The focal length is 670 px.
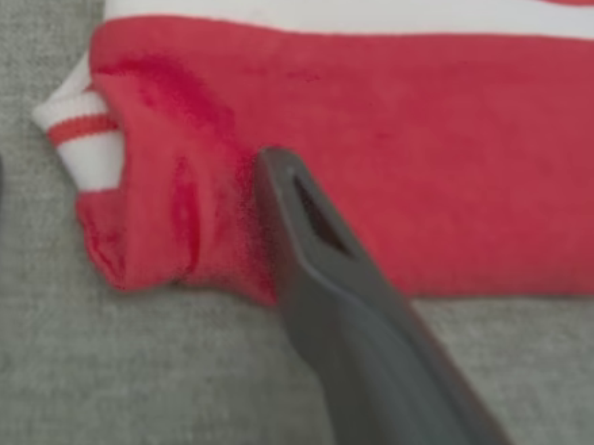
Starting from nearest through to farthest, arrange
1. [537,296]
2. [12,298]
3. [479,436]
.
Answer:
[479,436] < [12,298] < [537,296]

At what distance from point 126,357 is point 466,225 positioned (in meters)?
0.055

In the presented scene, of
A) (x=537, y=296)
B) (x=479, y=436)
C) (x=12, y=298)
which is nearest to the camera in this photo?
(x=479, y=436)

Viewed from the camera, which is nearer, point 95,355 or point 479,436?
point 479,436

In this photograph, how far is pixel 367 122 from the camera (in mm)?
112

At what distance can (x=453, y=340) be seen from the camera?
0.109 meters

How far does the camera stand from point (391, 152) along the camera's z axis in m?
0.112

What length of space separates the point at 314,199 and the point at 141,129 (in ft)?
0.094

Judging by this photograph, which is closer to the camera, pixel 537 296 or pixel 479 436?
pixel 479 436

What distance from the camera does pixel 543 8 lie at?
0.130 metres

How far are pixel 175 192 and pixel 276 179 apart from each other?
15mm

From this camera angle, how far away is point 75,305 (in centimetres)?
9.4

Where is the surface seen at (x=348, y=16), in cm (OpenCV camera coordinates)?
(0.9, -3.5, 11.6)

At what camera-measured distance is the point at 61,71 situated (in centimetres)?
11.1

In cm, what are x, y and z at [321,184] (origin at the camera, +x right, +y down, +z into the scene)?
(0.3, -0.6, 10.7)

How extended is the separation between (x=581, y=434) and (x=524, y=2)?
0.074 metres

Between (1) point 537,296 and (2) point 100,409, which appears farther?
(1) point 537,296

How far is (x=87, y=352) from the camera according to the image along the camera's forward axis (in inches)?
3.61

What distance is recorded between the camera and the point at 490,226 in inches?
4.38

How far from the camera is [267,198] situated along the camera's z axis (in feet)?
0.318

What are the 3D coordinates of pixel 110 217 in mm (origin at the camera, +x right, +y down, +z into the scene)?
(-28, 0, 99)

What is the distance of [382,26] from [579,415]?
0.066 m

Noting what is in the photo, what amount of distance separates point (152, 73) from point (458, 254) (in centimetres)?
5.5
